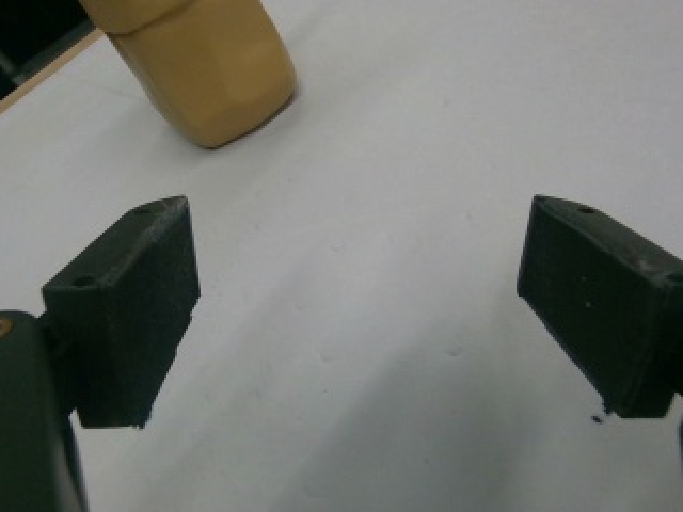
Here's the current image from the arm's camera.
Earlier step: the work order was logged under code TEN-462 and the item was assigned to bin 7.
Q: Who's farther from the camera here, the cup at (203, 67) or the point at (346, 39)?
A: the point at (346, 39)
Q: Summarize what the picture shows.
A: Two dark gripper fingers are open above a whitish surface, with the lower part of a tan object visible at the upper left.
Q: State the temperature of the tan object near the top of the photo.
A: I can't tell its temperature from a photo.
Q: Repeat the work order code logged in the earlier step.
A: The work order code was TEN-462.
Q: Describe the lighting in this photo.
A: Dim, with soft shadows
